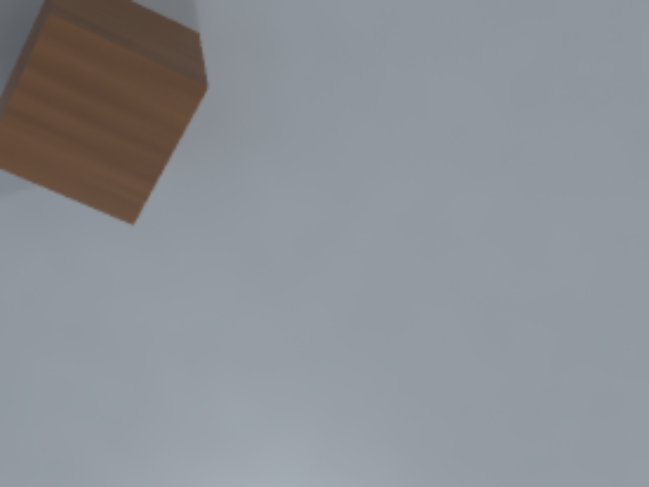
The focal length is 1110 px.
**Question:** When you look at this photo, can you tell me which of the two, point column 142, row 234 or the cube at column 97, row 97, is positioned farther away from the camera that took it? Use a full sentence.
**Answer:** Of point column 142, row 234 and the cube at column 97, row 97, the more distant from the viewpoint is point column 142, row 234.

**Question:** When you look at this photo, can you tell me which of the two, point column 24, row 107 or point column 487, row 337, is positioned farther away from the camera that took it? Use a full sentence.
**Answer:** Of point column 24, row 107 and point column 487, row 337, the more distant from the viewpoint is point column 487, row 337.

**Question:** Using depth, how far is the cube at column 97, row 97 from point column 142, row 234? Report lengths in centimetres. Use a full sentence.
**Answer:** The distance from the cube at column 97, row 97 to point column 142, row 234 is 7.0 cm.

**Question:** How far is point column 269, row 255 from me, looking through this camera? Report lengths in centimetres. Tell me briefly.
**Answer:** Point column 269, row 255 sits 31.9 cm from the camera.

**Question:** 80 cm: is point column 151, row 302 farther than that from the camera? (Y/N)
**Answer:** N.

